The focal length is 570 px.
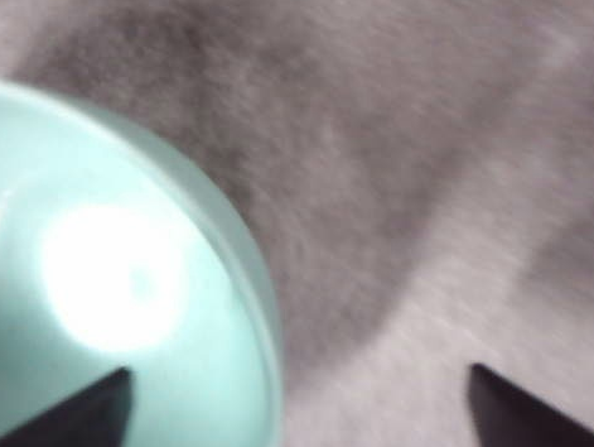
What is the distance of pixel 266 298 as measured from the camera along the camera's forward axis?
11.8cm

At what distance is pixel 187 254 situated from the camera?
0.500 ft

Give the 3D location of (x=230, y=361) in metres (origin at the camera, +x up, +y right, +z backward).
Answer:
(-0.036, -0.017, -0.147)

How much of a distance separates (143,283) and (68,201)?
0.03 m

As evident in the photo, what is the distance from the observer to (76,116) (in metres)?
0.11

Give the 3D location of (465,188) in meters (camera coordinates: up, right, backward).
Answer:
(0.009, 0.042, -0.142)

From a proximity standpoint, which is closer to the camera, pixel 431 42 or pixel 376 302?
pixel 431 42

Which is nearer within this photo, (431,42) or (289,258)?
(431,42)

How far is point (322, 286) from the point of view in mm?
156

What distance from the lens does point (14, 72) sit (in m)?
0.15

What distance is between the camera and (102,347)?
163 millimetres

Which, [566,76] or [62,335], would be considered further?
[62,335]

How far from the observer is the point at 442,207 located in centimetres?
14.4

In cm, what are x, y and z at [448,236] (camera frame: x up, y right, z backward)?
(-0.3, 3.9, -14.6)

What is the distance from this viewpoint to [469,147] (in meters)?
0.14

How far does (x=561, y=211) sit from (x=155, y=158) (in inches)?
3.82

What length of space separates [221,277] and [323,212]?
32mm

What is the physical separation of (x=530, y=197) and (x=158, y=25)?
0.10 metres

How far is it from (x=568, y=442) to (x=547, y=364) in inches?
2.75

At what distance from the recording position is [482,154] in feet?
0.45
